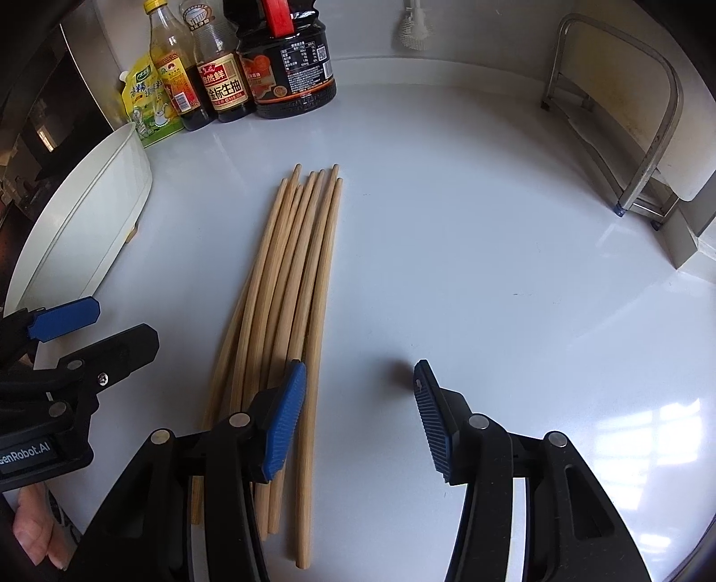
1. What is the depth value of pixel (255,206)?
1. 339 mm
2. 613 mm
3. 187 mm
3
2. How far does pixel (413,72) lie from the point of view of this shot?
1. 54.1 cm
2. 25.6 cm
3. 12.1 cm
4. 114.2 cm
2
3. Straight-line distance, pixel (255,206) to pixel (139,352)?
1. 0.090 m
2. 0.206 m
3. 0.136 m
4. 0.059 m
3
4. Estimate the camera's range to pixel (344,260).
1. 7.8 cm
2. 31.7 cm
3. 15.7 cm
3
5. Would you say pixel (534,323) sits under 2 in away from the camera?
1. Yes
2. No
2
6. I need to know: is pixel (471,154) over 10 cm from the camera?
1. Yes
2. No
1
